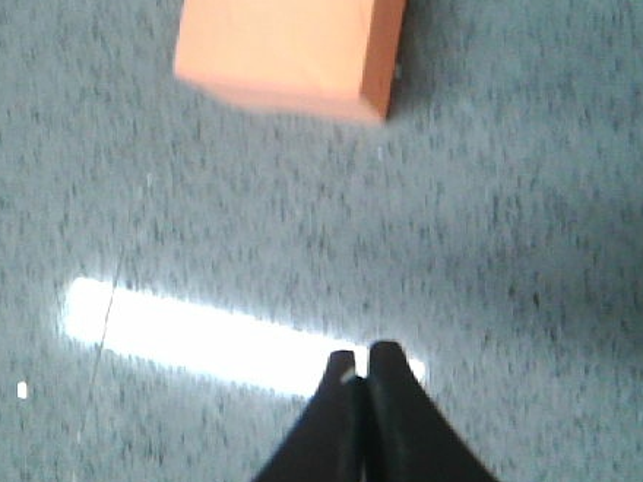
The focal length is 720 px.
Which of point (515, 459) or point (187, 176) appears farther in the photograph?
point (187, 176)

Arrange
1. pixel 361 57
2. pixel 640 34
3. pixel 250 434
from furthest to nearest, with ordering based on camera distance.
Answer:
pixel 250 434 → pixel 640 34 → pixel 361 57

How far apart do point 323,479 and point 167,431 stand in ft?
0.759

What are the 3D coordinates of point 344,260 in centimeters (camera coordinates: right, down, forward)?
(0.9, 0.8, 28.2)

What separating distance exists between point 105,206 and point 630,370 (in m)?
0.214

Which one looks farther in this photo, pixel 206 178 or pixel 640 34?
pixel 206 178

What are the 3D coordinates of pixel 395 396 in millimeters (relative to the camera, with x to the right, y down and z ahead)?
(10, 20, 95)

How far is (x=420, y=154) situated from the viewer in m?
0.276

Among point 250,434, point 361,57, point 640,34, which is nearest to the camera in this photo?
point 361,57

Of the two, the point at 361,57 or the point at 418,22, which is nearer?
the point at 361,57

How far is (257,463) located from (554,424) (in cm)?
11.4

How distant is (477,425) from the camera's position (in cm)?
27.2

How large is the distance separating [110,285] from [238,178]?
2.70 inches

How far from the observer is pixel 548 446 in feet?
0.875

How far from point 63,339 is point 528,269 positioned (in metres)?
0.188

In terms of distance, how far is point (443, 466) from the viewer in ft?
0.260

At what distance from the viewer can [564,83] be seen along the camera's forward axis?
0.872 feet

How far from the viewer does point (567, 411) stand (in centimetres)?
26.5

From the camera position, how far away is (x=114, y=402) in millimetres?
300

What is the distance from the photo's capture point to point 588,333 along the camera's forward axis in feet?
0.866

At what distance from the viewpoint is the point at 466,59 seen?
10.75 inches

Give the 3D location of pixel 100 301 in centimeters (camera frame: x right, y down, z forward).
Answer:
(-9.0, 2.4, 30.1)
